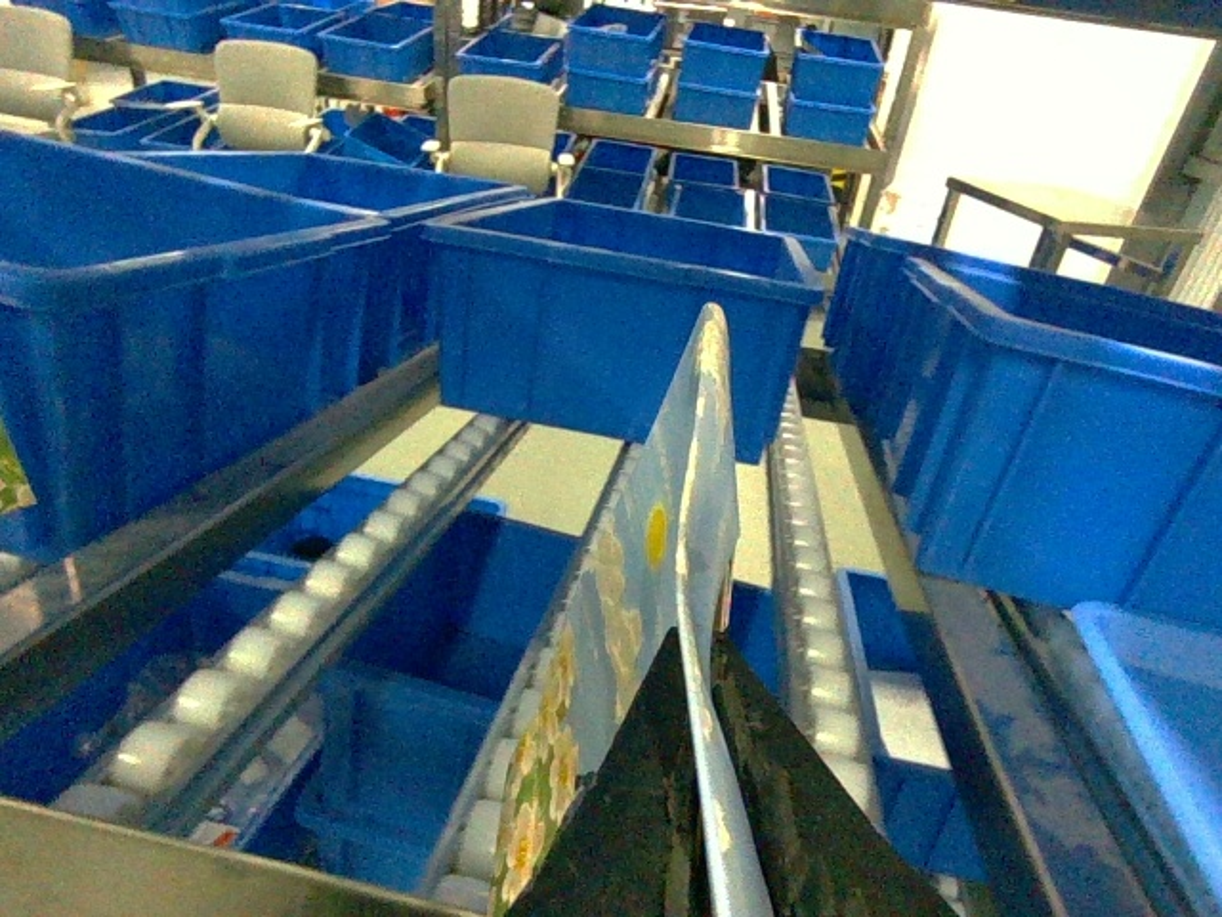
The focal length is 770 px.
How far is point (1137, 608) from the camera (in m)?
0.469
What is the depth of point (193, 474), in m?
0.476
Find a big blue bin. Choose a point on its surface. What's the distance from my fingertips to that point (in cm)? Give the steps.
Where the fingertips would meet: pixel (694, 648), depth ≈ 10.1 cm
Big blue bin: pixel (541, 281), depth ≈ 64.8 cm
Ahead = object depth − fingertip depth = 64.8 − 10.1 = 54.7 cm
Right of the fingertips ≈ -8.1 cm
Down from the fingertips ≈ -18.6 cm
Distance = √(ahead² + right² + down²) = √(54.7² + (-8.1)² + (-18.6)²) = 58.3 cm
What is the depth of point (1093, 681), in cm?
40.9
